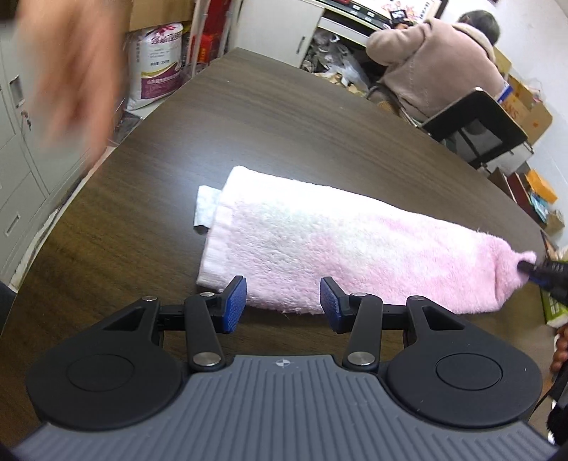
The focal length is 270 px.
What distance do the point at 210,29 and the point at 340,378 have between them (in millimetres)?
1654

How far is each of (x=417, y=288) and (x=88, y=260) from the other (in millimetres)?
300

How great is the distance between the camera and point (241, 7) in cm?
105.4

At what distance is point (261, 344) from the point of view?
17.4cm

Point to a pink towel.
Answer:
(320, 244)

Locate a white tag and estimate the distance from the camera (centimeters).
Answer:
[206, 209], 22.2 centimeters

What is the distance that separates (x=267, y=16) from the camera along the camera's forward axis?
3.530 ft

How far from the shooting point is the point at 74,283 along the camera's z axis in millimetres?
148

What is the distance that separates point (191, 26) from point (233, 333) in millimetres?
1618

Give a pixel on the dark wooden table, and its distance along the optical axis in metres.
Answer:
(270, 120), 0.326 metres

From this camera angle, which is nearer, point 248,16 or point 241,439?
point 241,439

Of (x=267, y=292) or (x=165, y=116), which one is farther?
(x=165, y=116)

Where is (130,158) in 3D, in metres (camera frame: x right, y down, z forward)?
(-0.155, -0.060, 0.226)

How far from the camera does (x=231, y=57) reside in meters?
0.403

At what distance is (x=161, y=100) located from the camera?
4.375 ft

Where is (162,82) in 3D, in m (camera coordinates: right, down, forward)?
(-0.685, -0.757, 1.218)

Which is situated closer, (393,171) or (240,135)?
(240,135)

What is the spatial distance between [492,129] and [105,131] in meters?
1.622

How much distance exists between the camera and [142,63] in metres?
1.070

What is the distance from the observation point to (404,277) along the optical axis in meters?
0.246
